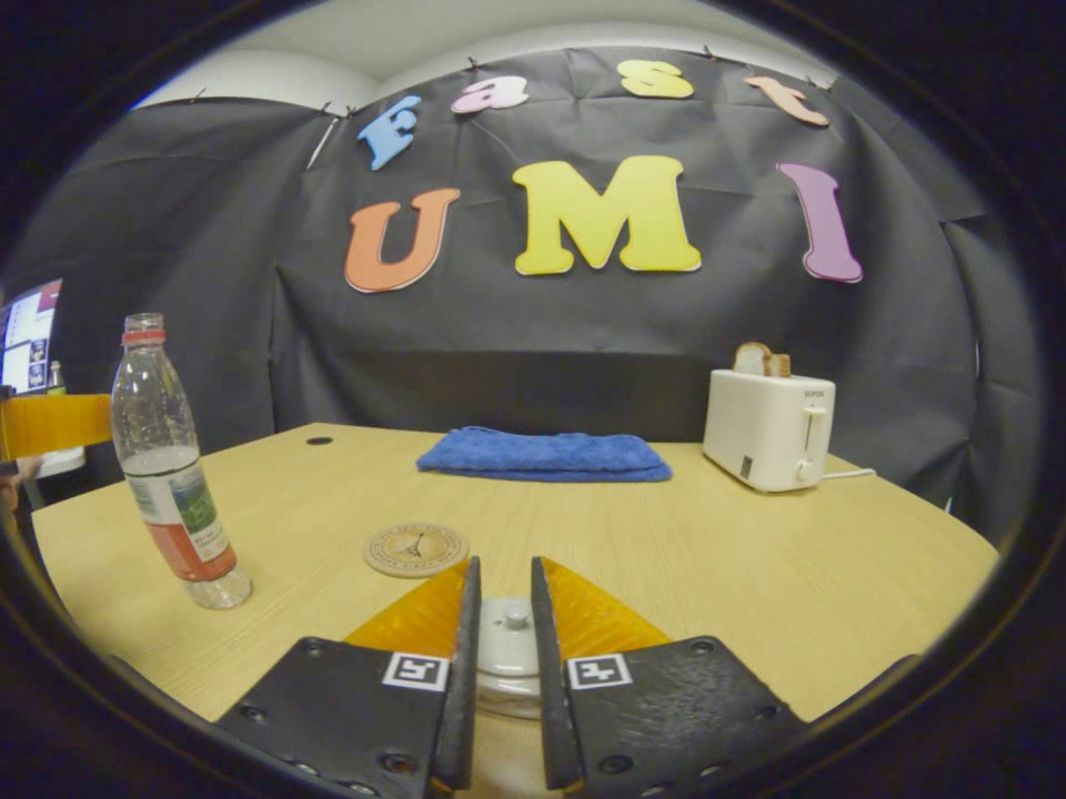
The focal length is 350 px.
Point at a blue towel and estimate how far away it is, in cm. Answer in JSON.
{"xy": [479, 453], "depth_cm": 50.8}
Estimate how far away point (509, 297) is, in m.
0.633
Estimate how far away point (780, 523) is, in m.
0.270
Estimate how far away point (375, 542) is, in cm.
27.8
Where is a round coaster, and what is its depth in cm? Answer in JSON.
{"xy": [410, 550], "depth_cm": 26.6}
